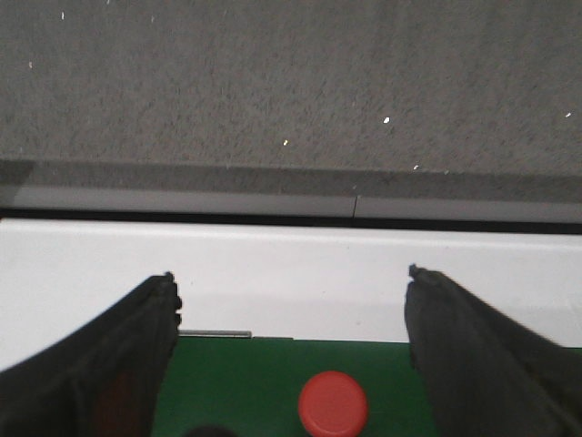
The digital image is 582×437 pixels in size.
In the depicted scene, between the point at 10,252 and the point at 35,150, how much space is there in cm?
12.1

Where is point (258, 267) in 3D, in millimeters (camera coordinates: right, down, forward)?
(-36, 74, 481)

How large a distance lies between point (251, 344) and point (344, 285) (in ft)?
0.485

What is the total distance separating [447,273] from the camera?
47.7 centimetres

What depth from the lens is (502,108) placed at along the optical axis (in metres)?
0.515

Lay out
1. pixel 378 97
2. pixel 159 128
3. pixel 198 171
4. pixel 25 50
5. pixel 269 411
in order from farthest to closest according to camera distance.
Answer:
pixel 25 50
pixel 378 97
pixel 159 128
pixel 198 171
pixel 269 411

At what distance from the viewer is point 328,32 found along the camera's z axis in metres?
0.639

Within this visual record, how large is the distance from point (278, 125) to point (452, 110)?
200 mm

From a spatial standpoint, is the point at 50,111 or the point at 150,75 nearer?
the point at 50,111

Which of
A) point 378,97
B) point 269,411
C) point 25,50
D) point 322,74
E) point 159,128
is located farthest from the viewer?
point 25,50

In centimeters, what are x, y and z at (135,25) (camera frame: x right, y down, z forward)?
(-22.8, -25.1, 65.3)

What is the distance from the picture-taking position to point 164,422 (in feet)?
1.024

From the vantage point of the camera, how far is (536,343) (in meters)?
0.075

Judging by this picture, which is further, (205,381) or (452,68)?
(452,68)

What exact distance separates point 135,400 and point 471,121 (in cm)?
48.8

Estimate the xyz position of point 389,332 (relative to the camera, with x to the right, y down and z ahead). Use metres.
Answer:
(0.094, 0.129, 0.429)

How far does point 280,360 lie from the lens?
0.339 meters

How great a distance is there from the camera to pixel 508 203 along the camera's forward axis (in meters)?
0.485

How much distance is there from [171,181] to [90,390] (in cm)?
41.4

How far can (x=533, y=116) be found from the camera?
505 mm

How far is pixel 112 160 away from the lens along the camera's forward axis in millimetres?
456

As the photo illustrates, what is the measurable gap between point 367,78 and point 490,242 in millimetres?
243

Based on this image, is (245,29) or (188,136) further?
(245,29)
